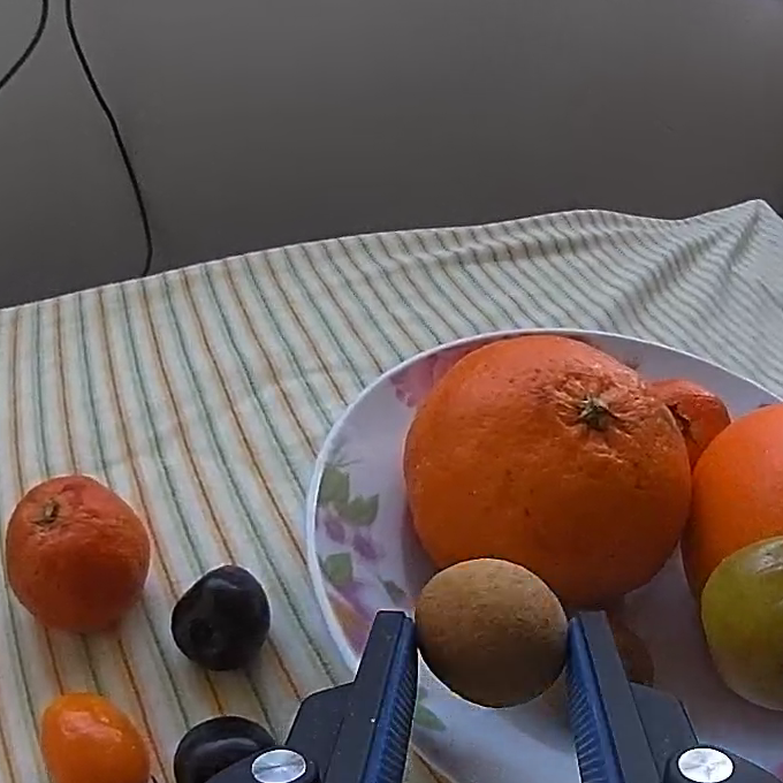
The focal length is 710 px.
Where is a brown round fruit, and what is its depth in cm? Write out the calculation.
Location: (491, 629)
Opposite edges: (480, 559), (506, 708)
Span in pixels = sqrt((506 - 480)^2 + (708 - 559)^2) = 151 px
Physical span: about 2.6 cm
Depth = focal length * physical span / span in pixels = 710 * 2.6 / 151 = 12.2 cm
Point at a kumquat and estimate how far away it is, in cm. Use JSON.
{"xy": [94, 752], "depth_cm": 12.1}
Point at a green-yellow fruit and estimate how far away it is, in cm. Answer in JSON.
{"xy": [760, 625], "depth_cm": 11.4}
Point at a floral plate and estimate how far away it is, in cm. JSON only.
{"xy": [337, 493], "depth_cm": 17.2}
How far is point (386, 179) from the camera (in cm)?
53.6
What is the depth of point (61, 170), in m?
0.387
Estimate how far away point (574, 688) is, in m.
0.109
